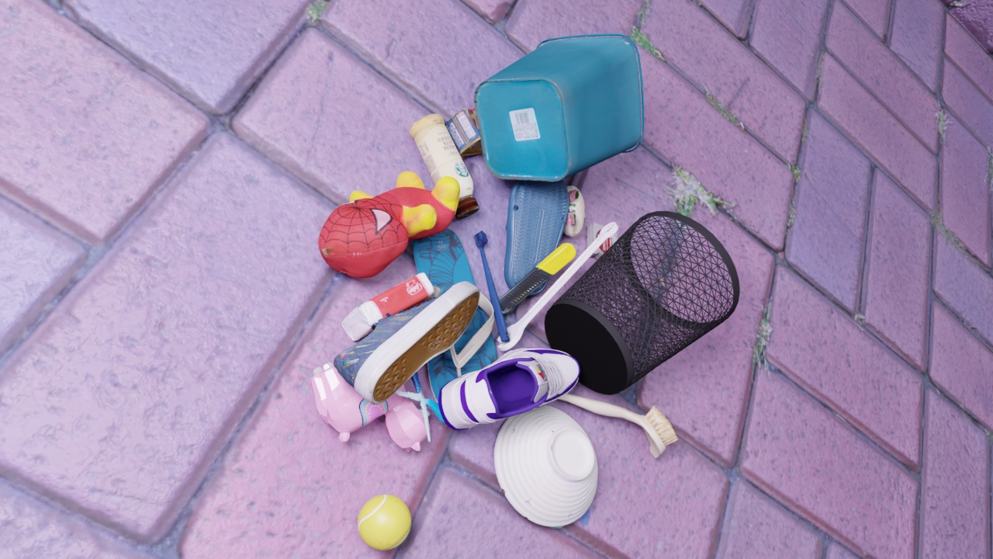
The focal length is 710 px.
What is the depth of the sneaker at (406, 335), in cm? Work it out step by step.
Edges: (352, 386), (475, 285)
Physical span across the line of sight ≈ 20.2 cm
Span in pixels = √((475 − 352)² + (386 − 285)²) = 159 px
Distance = focal length × physical span / span in pixels = 710 × 20.2 / 159 = 90.2 cm
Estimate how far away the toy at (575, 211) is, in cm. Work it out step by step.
Edges: (575, 186), (572, 237)
Physical span across the line of sight ≈ 8.7 cm
Span in pixels = √((575 − 572)² + (237 − 186)²) = 51 px
Distance = focal length × physical span / span in pixels = 710 × 8.7 / 51 = 121.1 cm
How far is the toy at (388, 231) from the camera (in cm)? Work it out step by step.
Edges: (324, 260), (452, 177)
Physical span across the line of sight ≈ 21.1 cm
Span in pixels = √((452 − 324)² + (260 − 177)²) = 153 px
Distance = focal length × physical span / span in pixels = 710 × 21.1 / 153 = 97.9 cm
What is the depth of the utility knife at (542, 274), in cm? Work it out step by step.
Edges: (501, 310), (573, 245)
Physical span across the line of sight ≈ 15.0 cm
Span in pixels = √((573 − 501)² + (310 − 245)²) = 97 px
Distance = focal length × physical span / span in pixels = 710 × 15.0 / 97 = 109.8 cm
